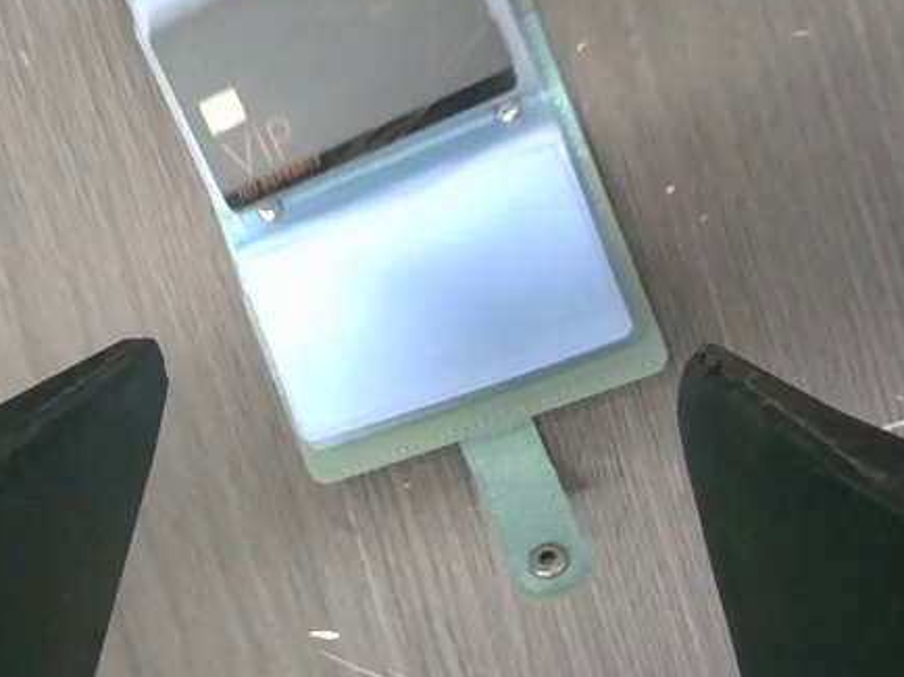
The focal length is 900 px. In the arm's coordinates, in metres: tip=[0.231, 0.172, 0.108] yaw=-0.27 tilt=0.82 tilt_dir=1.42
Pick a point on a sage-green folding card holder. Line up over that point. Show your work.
Sage-green folding card holder: at (482, 176)
Going straight down, the gripper lands at: (459, 302)
Error right in the picture ≈ 0.006 m
Error up in the picture ≈ 0.034 m
Picture right, in the arm's axes = (cos(yaw), sin(yaw)) = (cos(-0.27), sin(-0.27)) = (0.964, -0.267)
Picture up, in the arm's axes = (-sin(yaw), cos(yaw)) = (0.267, 0.964)
Move = error right · picture right + error up · picture up = 0.006 · (0.964, -0.267) + 0.034 · (0.267, 0.964) = (0.015, 0.031) m
New position = tip + move = (0.231, 0.172) + (0.015, 0.031) = (0.246, 0.203) m
Distance to move = √(0.015² + 0.031²) = 0.034 m
Lined up to begin with (within 0.02 m)? 0.034 ≥ 0.02, so no
